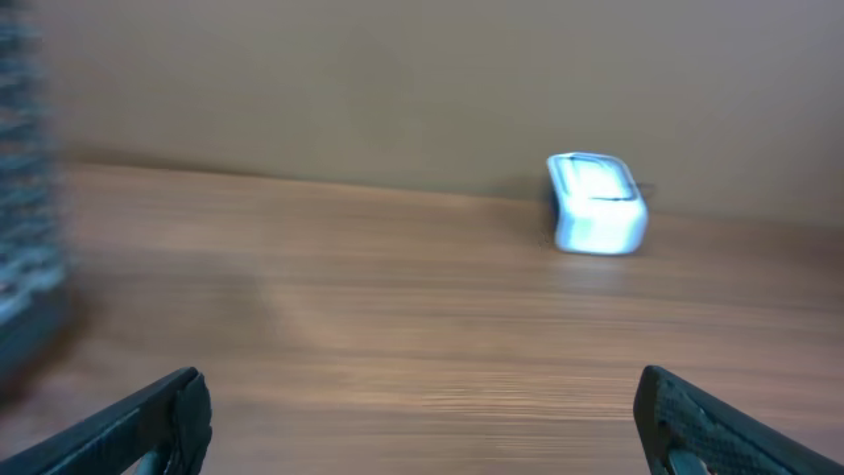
Input: how far in front of the tool tip is the basket at (27, 198), along the approach
[inches] No need to be exact.
Output: about 7 in
Input: Left or right of the claw is the basket at (27, 198)?
Output: left
